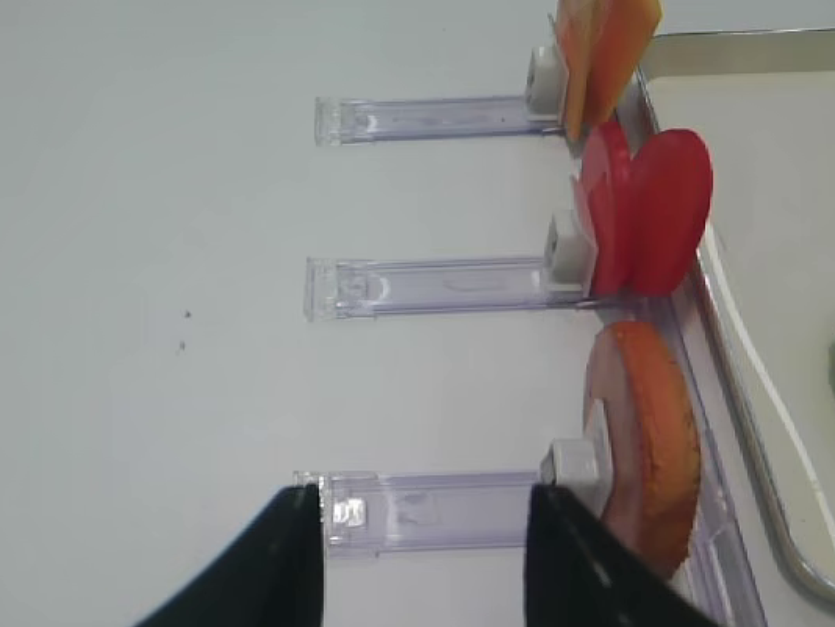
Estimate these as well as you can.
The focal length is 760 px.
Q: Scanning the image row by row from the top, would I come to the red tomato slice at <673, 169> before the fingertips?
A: Yes.
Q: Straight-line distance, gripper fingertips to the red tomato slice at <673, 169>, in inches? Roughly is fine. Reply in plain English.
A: It's 10 inches.
